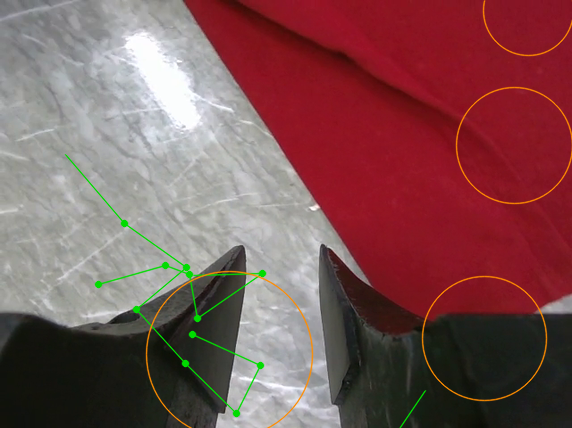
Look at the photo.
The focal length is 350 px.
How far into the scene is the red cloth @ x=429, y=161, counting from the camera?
22.0cm
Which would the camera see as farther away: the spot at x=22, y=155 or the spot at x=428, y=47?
the spot at x=22, y=155
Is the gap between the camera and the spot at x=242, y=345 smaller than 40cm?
yes
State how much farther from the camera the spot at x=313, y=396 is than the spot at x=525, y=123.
5.4cm
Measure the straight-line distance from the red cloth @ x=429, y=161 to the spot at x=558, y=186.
8.3cm
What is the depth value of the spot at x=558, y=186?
21.7cm
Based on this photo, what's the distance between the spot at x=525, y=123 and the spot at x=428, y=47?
7.5cm
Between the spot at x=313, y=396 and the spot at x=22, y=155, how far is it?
27.8cm
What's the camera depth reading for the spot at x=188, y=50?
22.4cm
